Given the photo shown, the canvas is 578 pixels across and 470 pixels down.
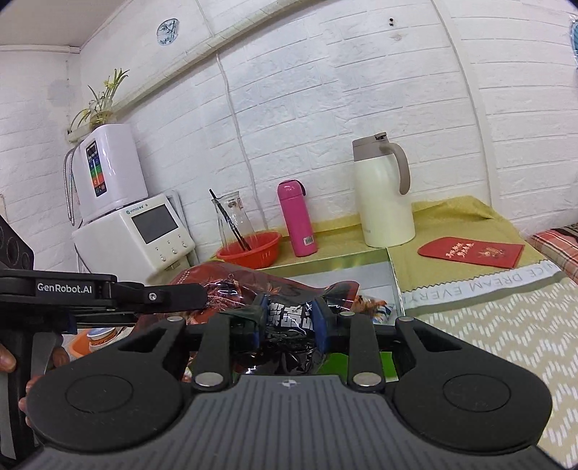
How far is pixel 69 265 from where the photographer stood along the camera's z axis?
847 millimetres

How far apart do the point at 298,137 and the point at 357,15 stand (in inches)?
16.29

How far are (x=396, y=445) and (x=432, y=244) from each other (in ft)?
1.90

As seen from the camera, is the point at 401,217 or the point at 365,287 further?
the point at 401,217

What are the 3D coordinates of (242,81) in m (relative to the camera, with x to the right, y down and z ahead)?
(-0.141, -0.458, 0.706)

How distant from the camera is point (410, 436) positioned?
0.04m

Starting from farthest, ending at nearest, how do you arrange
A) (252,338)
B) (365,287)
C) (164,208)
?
(164,208), (365,287), (252,338)

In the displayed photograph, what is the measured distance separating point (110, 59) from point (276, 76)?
0.84 meters

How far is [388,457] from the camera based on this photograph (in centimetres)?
3.2

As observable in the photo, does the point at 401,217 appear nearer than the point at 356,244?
Yes

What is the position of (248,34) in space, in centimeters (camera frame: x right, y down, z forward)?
(-12.8, -61.1, 65.1)

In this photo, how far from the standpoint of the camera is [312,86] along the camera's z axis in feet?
2.17

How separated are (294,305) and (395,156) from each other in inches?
19.10

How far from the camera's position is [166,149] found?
2.794 feet

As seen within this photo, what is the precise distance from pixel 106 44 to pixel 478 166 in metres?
1.55

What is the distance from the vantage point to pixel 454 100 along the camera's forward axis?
1.816ft

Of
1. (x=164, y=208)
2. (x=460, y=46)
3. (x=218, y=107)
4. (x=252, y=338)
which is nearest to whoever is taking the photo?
(x=252, y=338)

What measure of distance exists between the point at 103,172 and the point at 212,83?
0.45 meters

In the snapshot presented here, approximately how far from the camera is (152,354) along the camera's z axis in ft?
0.20

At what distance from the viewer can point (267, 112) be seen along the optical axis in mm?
719

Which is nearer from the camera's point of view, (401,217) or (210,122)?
(401,217)

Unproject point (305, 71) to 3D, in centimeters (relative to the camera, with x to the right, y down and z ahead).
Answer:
(4.3, -45.3, 65.0)

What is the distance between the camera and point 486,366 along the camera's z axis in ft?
0.17
